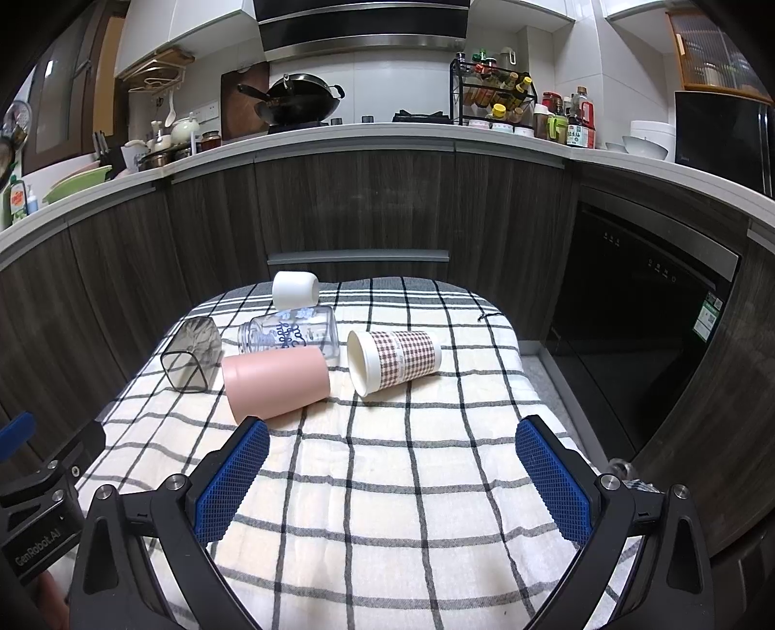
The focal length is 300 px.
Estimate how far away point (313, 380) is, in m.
0.292
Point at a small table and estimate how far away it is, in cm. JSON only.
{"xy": [388, 509], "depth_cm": 21.7}
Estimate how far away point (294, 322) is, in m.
0.339
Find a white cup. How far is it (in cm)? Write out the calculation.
Position in the image: (294, 289)
Edges: (271, 291), (319, 291)
Span in pixels = 319 - 271 = 48 px
Actual span: about 7.8 cm
Depth = focal length * actual span / span in pixels = 300 * 7.8 / 48 = 48.8 cm
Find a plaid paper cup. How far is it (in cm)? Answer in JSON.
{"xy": [395, 361], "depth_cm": 30.7}
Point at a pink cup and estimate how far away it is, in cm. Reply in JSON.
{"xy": [276, 385], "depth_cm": 27.3}
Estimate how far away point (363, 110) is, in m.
1.077
